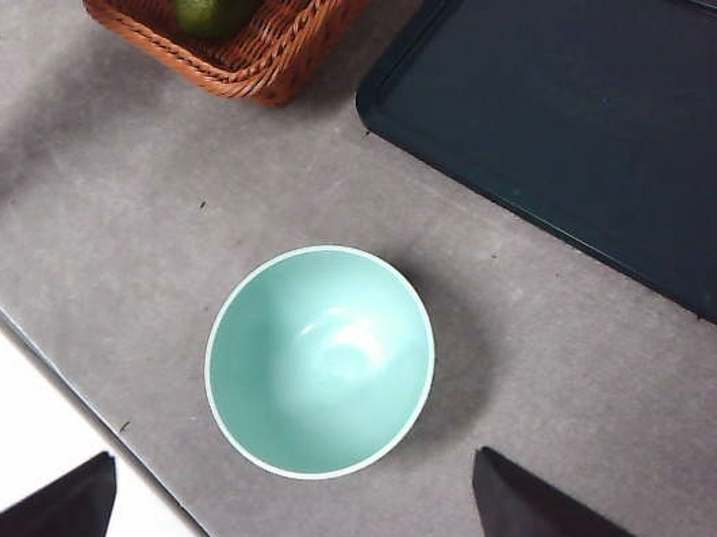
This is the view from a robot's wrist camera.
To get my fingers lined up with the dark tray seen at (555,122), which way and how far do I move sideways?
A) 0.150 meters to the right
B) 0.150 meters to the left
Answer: A
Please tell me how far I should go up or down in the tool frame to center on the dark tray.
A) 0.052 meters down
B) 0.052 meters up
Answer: B
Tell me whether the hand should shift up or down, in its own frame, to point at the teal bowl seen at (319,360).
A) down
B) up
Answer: A
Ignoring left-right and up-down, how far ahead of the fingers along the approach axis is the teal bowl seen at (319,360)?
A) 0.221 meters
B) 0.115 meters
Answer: A
